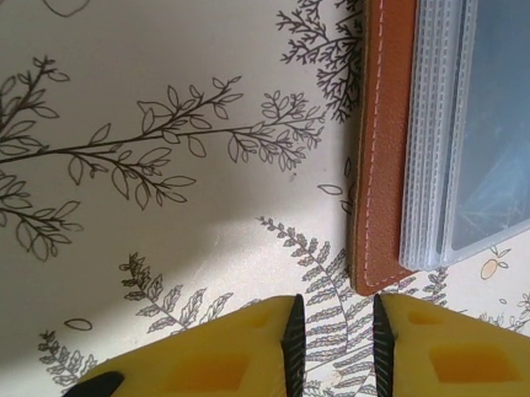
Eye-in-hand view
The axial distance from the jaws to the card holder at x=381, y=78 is 3.1cm.
